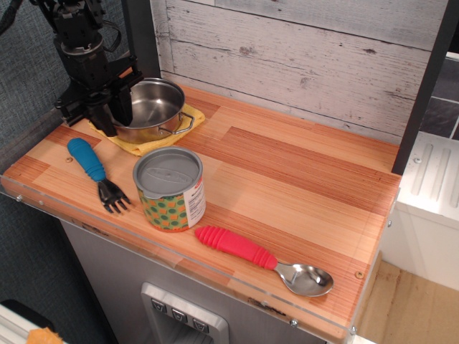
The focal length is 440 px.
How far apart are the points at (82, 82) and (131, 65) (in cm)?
5.8
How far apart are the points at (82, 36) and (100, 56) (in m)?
0.029
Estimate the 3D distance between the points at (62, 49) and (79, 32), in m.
0.040
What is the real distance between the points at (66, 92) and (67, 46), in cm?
5.2
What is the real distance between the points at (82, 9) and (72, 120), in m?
0.113
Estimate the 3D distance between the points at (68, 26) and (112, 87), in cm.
8.9
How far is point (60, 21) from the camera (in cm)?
39.1
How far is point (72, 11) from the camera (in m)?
0.390
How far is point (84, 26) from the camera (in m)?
0.397
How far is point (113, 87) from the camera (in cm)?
47.2
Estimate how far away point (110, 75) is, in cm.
45.0
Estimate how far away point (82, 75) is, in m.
0.435
